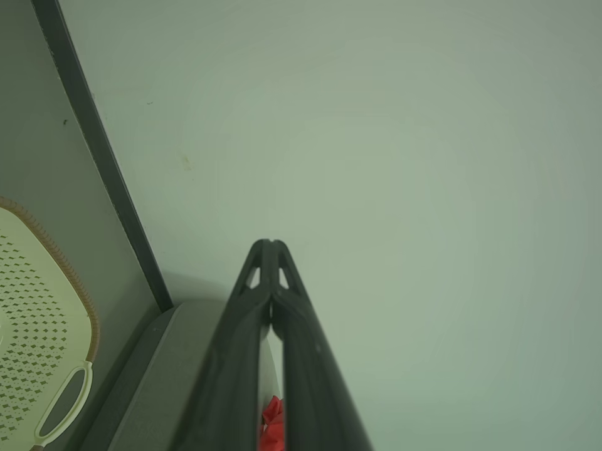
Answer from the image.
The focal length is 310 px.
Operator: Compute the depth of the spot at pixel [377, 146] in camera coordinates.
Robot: ~58.9 cm
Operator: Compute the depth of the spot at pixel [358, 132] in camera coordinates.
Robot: ~58.2 cm
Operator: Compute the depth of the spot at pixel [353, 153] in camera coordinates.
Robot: ~59.7 cm
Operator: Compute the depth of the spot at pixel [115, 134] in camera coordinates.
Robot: ~58.4 cm
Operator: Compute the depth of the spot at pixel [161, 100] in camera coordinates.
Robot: ~56.1 cm
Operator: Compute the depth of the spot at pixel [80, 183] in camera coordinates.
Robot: ~57.6 cm
